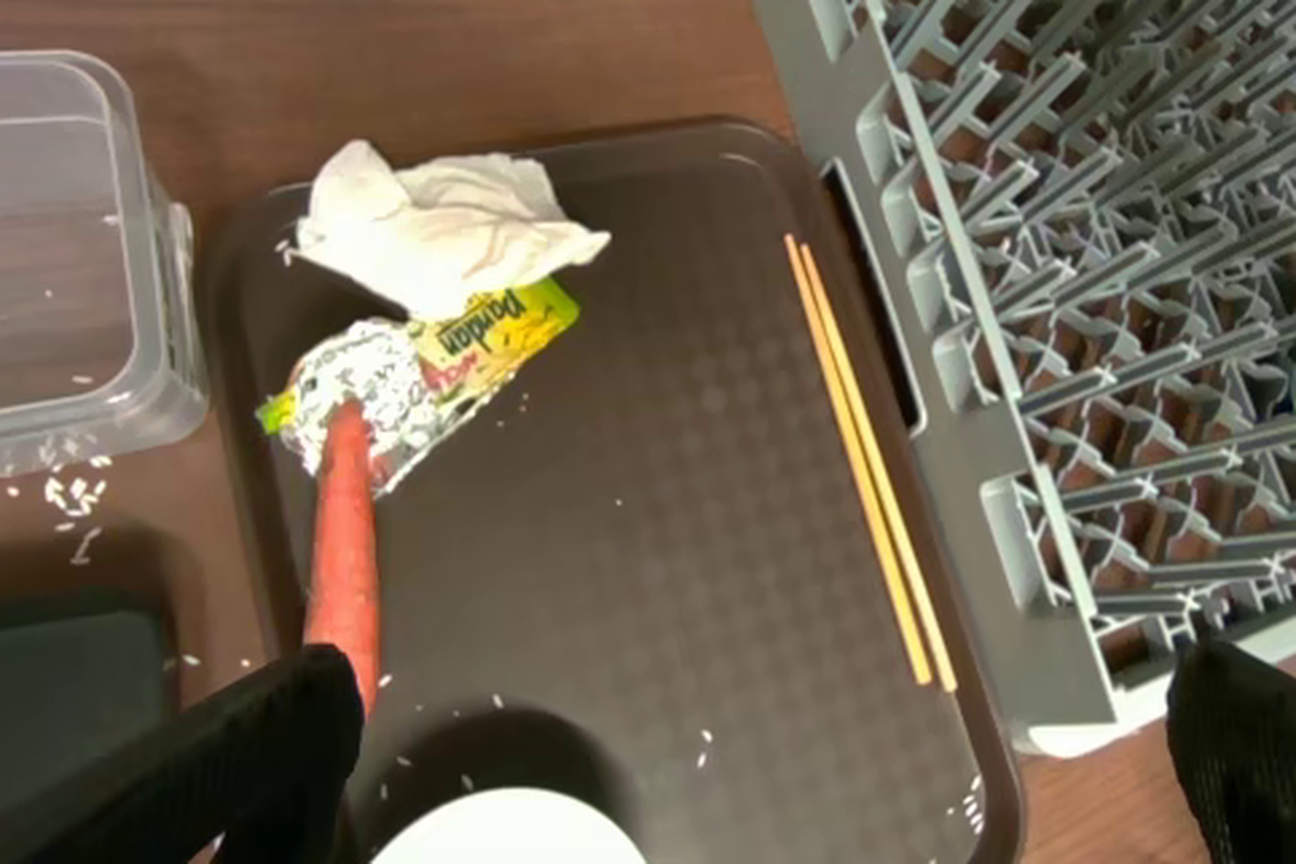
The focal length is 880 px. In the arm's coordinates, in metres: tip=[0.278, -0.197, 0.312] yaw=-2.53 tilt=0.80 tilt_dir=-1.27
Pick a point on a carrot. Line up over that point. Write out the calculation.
Carrot: at (342, 578)
Going straight down, the gripper lands at: (547, 654)
Error right in the picture ≈ -0.084 m
Error up in the picture ≈ 0.028 m
Picture right, in the arm's axes = (cos(yaw), sin(yaw)) = (cos(-2.53), sin(-2.53)) = (-0.819, -0.574)
Picture up, in the arm's axes = (-sin(yaw), cos(yaw)) = (0.574, -0.819)
Move = error right × picture right + error up × picture up = -0.084 × (-0.819, -0.574) + 0.028 × (0.574, -0.819) = (0.085, 0.025) m
New position = tip + move = (0.278, -0.197) + (0.085, 0.025) = (0.363, -0.172) m
Distance to move = √(0.085² + 0.025²) = 0.089 m
Lined up already (within 0.02 m)? 0.089 ≥ 0.02, so no
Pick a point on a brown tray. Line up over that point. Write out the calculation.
Brown tray: at (634, 578)
Going straight down, the gripper lands at: (547, 654)
Error right in the picture ≈ 0.036 m
Error up in the picture ≈ 0.034 m
Picture right, in the arm's axes = (cos(yaw), sin(yaw)) = (cos(-2.53), sin(-2.53)) = (-0.819, -0.574)
Picture up, in the arm's axes = (-sin(yaw), cos(yaw)) = (0.574, -0.819)
Move = error right × picture right + error up × picture up = 0.036 × (-0.819, -0.574) + 0.034 × (0.574, -0.819) = (-0.010, -0.049) m
New position = tip + move = (0.278, -0.197) + (-0.010, -0.049) = (0.268, -0.246) m
Distance to move = √((-0.010)² + (-0.049)²) = 0.050 m
Lined up already (within 0.02 m)? 0.050 ≥ 0.02, so no
